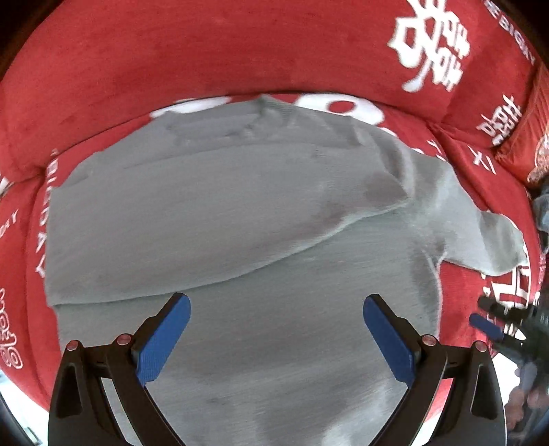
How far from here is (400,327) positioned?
0.07 metres

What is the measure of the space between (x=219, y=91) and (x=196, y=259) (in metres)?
0.20

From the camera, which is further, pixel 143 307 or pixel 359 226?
pixel 359 226

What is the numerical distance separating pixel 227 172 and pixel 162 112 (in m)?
0.14

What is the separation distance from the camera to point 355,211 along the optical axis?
0.17m

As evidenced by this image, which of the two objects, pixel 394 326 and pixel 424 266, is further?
pixel 424 266

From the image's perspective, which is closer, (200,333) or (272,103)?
(200,333)

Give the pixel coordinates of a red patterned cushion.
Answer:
(528, 144)

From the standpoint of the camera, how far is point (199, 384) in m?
0.13

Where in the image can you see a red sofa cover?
(172, 51)

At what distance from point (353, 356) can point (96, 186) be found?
30.9cm

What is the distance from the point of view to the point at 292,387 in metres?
0.14

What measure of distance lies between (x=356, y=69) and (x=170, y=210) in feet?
0.84

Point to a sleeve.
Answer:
(494,240)

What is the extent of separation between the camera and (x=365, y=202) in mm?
179

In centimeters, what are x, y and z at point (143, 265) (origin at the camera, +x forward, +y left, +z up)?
(15.5, 11.4, -2.7)

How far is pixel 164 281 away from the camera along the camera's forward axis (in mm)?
154

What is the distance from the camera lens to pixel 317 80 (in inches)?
8.03

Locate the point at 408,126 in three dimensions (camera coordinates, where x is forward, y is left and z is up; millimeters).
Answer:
(259, -213, 172)

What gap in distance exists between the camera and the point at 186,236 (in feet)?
0.55
